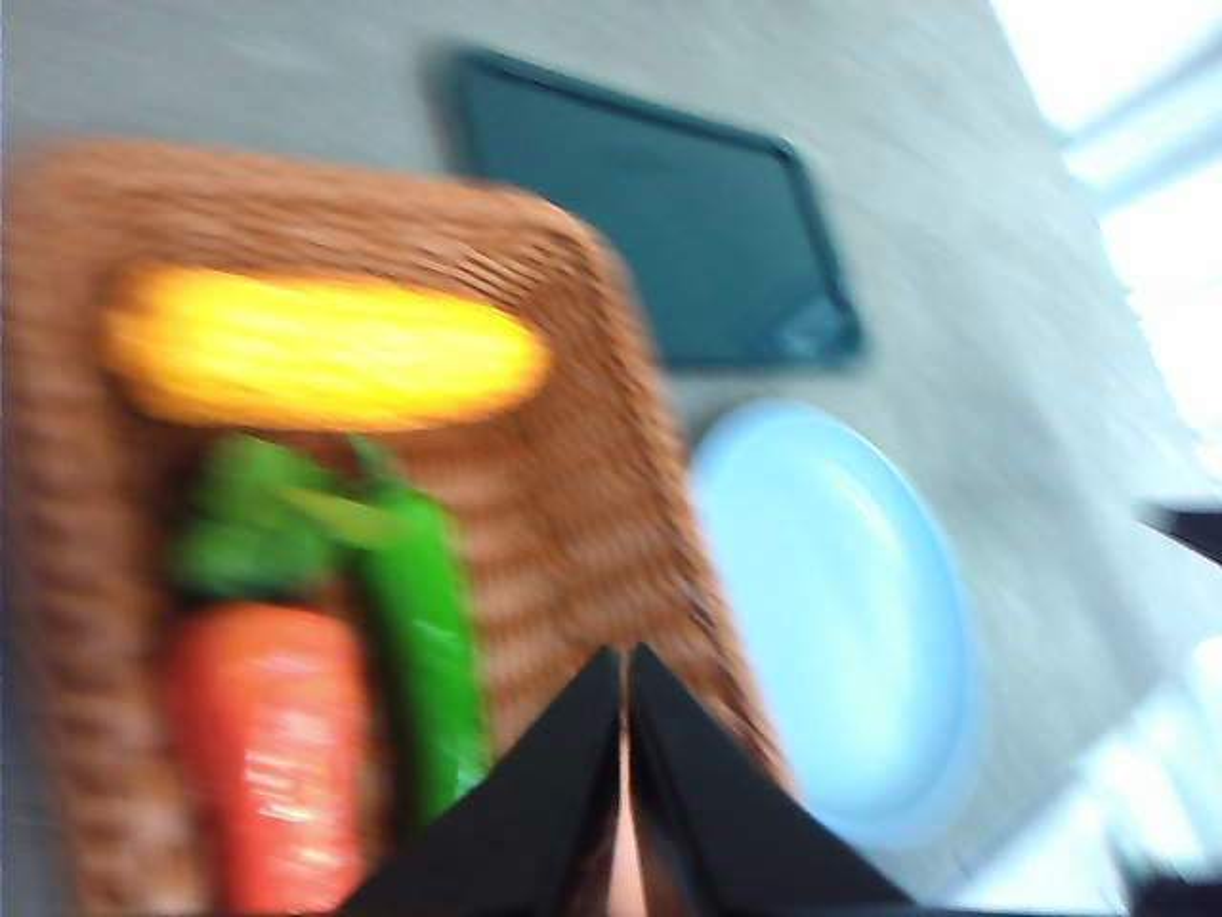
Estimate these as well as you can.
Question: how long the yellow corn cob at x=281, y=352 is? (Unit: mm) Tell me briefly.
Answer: 149 mm end to end.

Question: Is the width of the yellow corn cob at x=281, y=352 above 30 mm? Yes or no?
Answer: yes

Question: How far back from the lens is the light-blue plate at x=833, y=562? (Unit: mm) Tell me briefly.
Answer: 454 mm or so.

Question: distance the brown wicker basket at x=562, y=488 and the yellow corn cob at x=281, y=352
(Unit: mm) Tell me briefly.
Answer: 118 mm or so.

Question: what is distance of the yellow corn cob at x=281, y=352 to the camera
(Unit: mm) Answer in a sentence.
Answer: I'd say 241 mm.

